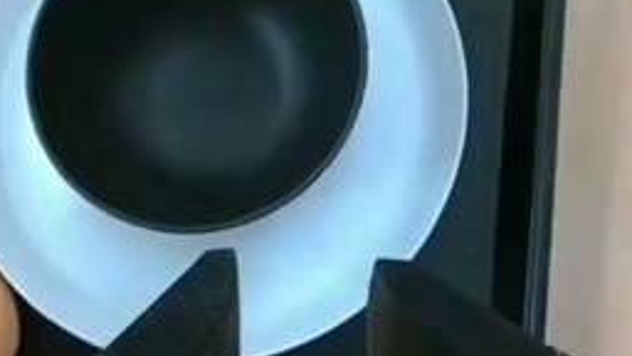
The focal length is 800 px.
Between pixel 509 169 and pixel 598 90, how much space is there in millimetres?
60

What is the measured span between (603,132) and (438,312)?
0.348 metres

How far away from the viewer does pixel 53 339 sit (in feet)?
1.323

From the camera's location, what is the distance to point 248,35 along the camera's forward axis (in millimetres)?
419

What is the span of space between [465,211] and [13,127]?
23.9cm

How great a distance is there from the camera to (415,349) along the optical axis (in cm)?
8.7

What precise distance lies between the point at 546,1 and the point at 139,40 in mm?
208

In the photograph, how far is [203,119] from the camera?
0.417m

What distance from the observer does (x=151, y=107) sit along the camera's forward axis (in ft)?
1.365

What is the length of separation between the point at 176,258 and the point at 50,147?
0.319ft

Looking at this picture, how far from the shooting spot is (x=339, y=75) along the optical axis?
1.240 feet

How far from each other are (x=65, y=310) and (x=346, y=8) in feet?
0.663

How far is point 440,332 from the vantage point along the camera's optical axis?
83 mm

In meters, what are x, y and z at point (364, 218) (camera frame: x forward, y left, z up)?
(0.402, -0.023, -0.020)

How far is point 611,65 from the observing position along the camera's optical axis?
415mm

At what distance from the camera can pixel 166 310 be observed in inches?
3.36

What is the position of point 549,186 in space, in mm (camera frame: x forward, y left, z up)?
(393, -109, -4)

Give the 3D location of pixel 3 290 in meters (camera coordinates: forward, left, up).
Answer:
(0.389, 0.157, -0.056)
